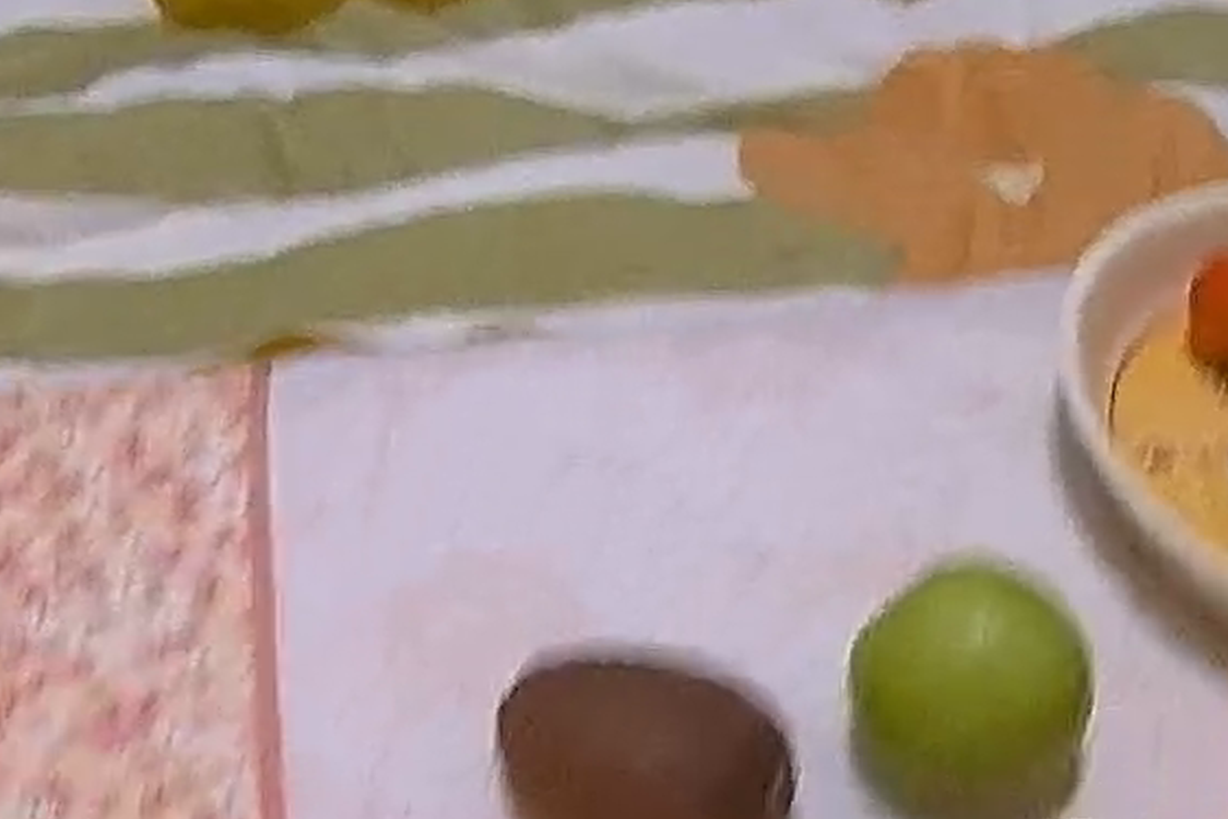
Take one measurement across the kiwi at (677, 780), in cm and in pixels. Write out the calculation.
Actual size ≈ 6.2 cm
Edge pixels: (499, 774), (796, 785)
Size in pixels = √((796 − 499)² + (785 − 774)²) = 297 px
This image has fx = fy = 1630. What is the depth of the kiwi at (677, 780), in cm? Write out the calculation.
Distance from the camera = focal length × actual size ÷ size in pixels = 1630 × 6.2 ÷ 297 = 34.0 cm
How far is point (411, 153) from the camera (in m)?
0.857
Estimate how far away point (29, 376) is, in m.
0.783
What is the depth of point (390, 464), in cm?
44.0
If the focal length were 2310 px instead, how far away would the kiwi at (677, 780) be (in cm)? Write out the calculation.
Distance from the camera = focal length × actual size ÷ size in pixels = 2310 × 6.2 ÷ 297 = 48.2 cm
